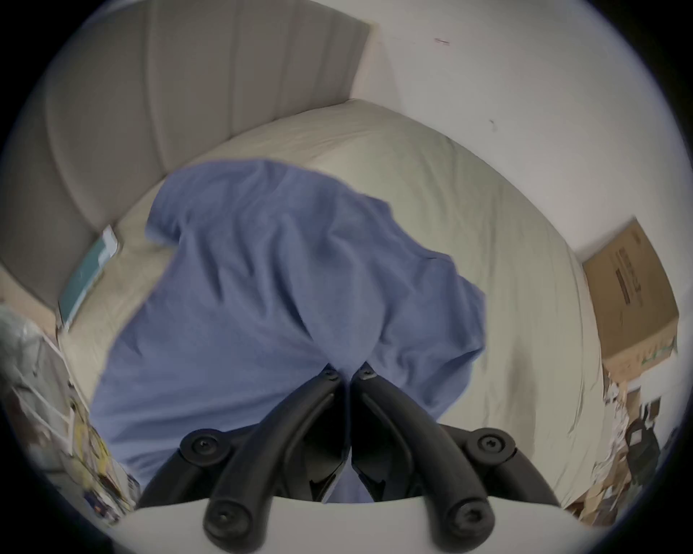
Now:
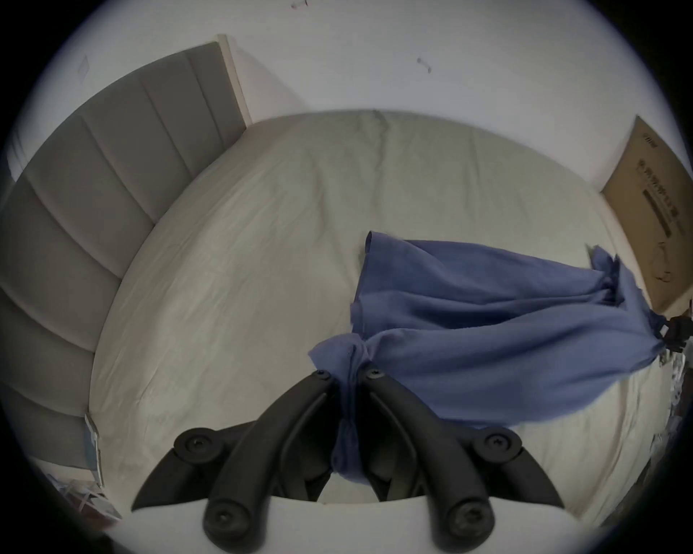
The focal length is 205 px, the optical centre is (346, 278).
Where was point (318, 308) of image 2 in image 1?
[429, 210]
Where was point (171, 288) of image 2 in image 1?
[317, 160]
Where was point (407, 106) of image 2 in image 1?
[468, 145]
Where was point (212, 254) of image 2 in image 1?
[356, 159]
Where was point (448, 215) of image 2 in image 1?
[484, 209]
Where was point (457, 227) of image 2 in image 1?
[487, 215]
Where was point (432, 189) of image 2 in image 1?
[477, 195]
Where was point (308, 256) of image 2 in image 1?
[421, 188]
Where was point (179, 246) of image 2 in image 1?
[319, 143]
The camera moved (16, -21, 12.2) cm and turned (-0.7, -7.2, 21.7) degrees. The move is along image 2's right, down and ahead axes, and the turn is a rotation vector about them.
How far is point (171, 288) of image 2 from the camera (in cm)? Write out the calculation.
Match in image 1: (317, 160)
Lens distortion: too large to triangulate
Depth by eye ≈ 22.5 cm
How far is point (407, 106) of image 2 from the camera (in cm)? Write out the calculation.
Match in image 1: (468, 145)
Lens distortion: too large to triangulate
Depth by eye ≈ 45.9 cm
